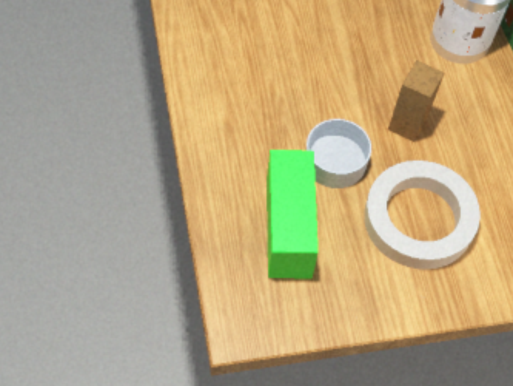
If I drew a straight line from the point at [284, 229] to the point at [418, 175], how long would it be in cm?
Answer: Approximately 17.2 centimetres
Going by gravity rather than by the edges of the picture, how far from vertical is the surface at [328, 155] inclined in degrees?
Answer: Approximately 90°
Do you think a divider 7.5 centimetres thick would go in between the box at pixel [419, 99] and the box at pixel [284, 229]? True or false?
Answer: True
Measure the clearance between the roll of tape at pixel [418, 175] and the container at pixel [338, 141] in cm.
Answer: Approximately 1.8 centimetres
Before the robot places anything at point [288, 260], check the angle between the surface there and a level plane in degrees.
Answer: Approximately 89°
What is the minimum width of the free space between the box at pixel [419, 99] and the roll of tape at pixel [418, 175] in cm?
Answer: Approximately 3.8 centimetres
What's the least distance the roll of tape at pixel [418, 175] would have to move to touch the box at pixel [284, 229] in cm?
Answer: Approximately 5.7 centimetres
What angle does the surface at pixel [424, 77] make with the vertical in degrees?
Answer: Approximately 90°
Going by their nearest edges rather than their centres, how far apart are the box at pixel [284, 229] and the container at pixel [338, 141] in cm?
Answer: Approximately 0.5 centimetres
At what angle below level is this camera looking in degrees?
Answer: Approximately 60°
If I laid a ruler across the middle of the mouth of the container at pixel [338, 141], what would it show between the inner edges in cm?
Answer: Approximately 6.5 centimetres
